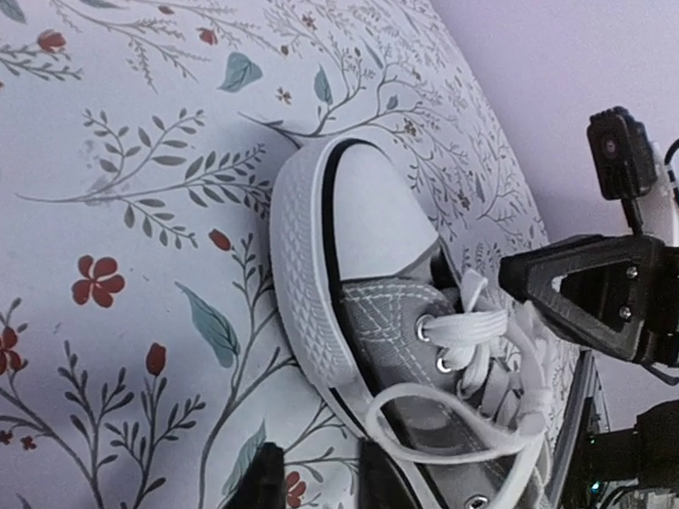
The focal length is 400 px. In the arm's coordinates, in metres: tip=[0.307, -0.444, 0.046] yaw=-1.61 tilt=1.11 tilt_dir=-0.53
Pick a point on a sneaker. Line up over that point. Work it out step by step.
Sneaker: at (396, 337)
Going straight down, the gripper lands at: (238, 451)
Offset right in the picture ≈ 0.030 m
Offset up in the picture ≈ 0.037 m
Picture right, in the arm's axes = (cos(yaw), sin(yaw)) = (cos(-1.61), sin(-1.61)) = (-0.039, -0.999)
Picture up, in the arm's axes = (-sin(yaw), cos(yaw)) = (0.999, -0.039)
Move = offset right × picture right + offset up × picture up = 0.030 × (-0.039, -0.999) + 0.037 × (0.999, -0.039) = (0.036, -0.031) m
Goal = tip + move = (0.307, -0.444) + (0.036, -0.031) = (0.343, -0.475) m
Length of the move = √(0.036² + (-0.031)²) = 0.048 m
Lined up already (within 0.02 m)? 0.048 ≥ 0.02, so no
